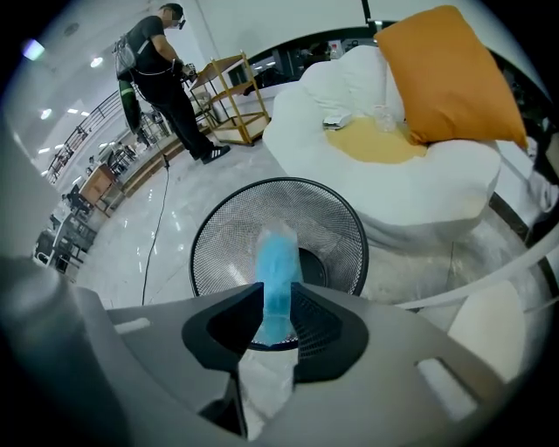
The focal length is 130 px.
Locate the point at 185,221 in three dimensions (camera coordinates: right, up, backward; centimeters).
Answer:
(-50.1, -0.5, -64.5)

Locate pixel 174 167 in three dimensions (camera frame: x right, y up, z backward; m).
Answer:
(-1.291, 0.672, -1.358)

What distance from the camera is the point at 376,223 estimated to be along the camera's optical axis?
262 mm

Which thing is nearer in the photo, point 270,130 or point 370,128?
point 370,128

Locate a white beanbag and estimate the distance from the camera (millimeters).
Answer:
[393, 175], 261 millimeters

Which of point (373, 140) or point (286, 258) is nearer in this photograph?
point (286, 258)

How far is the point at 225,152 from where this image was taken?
1.054 m

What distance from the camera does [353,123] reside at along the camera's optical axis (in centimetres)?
37.7

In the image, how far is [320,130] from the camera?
0.392 metres

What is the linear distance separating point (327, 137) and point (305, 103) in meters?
0.223

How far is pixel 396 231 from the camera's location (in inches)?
9.54

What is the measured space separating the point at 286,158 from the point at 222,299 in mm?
419

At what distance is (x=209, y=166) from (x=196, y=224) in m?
0.634

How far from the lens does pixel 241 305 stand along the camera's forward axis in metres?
0.077

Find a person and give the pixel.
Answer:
[167, 71]

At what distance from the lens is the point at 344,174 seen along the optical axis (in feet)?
1.049

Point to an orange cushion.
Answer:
(445,79)

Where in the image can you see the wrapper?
(277, 271)

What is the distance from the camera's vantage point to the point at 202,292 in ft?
0.511

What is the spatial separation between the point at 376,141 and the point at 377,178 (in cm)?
15.0

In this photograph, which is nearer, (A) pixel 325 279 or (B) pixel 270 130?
(A) pixel 325 279
